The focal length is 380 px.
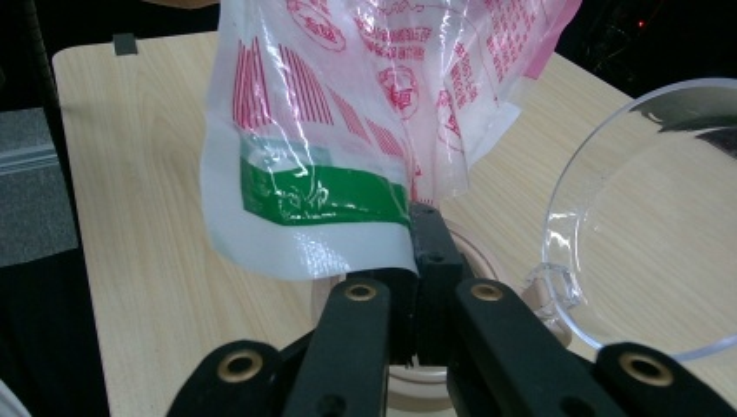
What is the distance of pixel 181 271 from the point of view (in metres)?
0.238

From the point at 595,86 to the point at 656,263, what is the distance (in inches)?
11.52

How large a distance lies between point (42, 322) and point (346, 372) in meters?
0.351

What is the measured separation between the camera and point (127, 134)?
31.4 centimetres

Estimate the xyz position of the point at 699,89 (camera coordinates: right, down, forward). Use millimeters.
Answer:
(91, -33, 102)

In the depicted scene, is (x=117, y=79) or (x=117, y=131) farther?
(x=117, y=79)

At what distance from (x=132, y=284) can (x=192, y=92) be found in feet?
0.688

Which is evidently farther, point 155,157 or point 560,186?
point 155,157

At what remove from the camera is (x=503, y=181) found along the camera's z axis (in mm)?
334

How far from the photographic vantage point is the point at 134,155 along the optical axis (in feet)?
0.980

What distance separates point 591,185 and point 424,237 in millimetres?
81

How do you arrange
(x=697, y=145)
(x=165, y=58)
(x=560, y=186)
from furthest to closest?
(x=165, y=58)
(x=560, y=186)
(x=697, y=145)

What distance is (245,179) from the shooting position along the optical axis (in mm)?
90

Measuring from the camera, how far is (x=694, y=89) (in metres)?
0.103

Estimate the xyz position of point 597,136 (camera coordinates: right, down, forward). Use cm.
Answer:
(8.3, -2.6, 13.5)

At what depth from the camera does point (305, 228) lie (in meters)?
0.089

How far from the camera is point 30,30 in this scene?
293 mm

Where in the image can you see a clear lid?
[652, 226]
